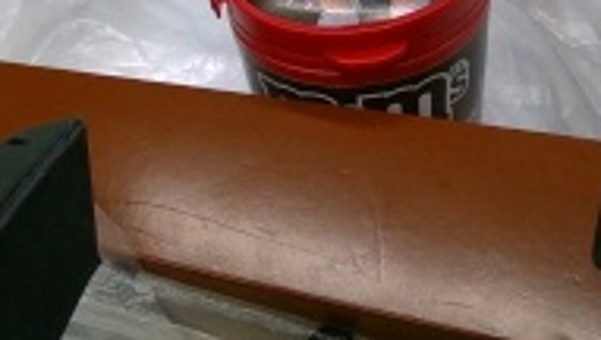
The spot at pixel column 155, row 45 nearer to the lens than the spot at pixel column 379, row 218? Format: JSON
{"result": false}

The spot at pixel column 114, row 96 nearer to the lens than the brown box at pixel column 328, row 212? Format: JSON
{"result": false}

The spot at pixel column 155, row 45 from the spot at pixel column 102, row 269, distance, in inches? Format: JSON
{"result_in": 5.5}

